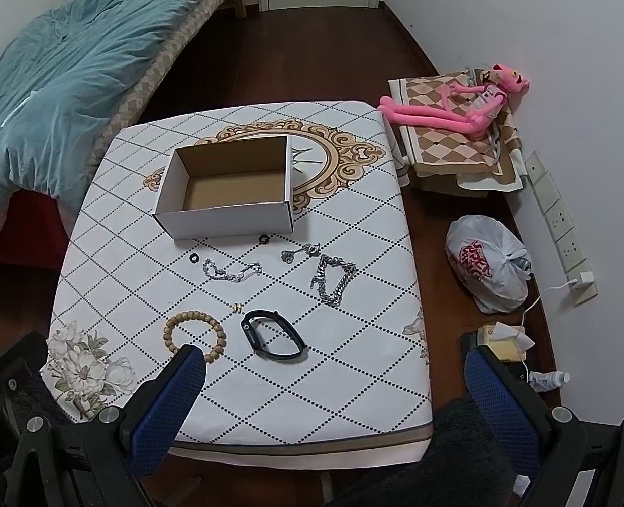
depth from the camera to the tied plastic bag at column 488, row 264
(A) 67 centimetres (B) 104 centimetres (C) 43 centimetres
A
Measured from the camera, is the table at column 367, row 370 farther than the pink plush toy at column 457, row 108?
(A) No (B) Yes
A
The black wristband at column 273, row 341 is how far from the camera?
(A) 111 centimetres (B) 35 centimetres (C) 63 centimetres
B
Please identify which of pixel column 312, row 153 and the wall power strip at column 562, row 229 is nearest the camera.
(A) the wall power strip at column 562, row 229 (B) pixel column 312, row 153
B
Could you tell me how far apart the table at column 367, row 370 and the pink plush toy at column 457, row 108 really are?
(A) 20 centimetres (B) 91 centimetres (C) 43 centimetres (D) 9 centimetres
B
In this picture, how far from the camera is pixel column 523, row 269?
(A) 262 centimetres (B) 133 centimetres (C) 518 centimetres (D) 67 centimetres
D
